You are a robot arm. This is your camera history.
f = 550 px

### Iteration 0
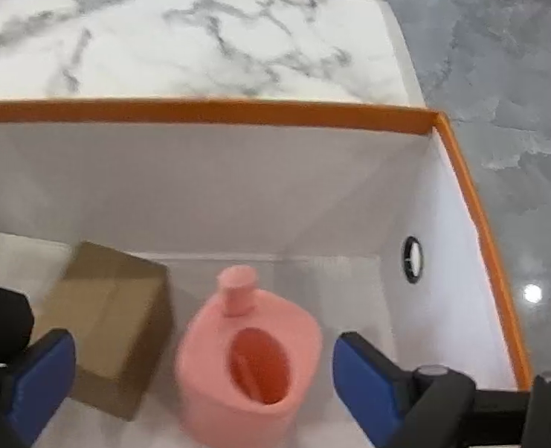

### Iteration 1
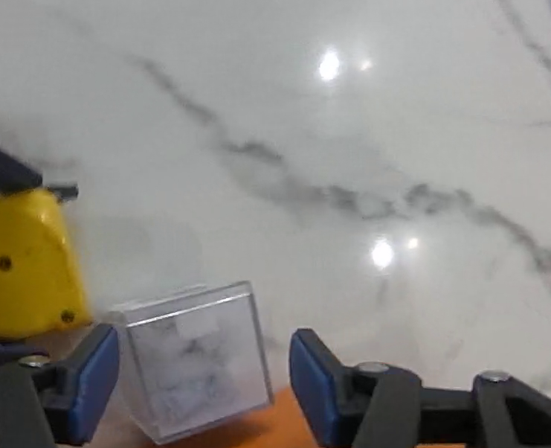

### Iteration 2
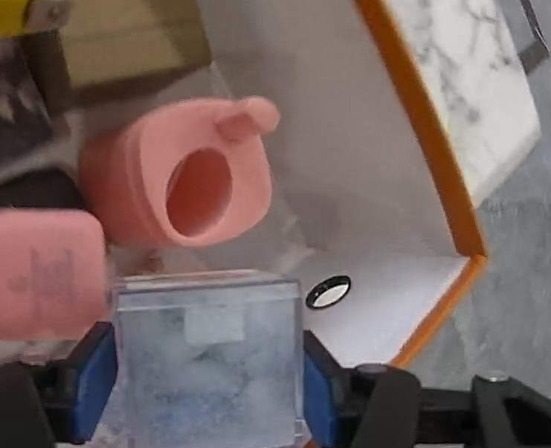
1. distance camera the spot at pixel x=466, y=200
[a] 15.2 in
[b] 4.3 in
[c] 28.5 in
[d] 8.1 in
d
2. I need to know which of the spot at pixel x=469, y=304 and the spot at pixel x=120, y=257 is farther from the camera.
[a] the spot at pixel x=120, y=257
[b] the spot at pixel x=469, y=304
b
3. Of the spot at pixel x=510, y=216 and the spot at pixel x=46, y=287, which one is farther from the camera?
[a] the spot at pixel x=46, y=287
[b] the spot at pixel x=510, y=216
b
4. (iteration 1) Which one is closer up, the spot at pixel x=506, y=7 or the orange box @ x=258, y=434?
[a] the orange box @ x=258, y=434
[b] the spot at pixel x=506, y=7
a
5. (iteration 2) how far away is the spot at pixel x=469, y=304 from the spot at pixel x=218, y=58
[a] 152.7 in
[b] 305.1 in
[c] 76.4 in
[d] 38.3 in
d
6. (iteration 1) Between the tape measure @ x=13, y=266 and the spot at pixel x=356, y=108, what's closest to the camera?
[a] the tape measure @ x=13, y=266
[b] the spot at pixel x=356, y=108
a
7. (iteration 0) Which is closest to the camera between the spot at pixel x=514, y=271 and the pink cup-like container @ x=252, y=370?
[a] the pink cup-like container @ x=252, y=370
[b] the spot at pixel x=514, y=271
a
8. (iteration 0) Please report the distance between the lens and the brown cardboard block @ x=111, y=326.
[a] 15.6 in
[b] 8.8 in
b
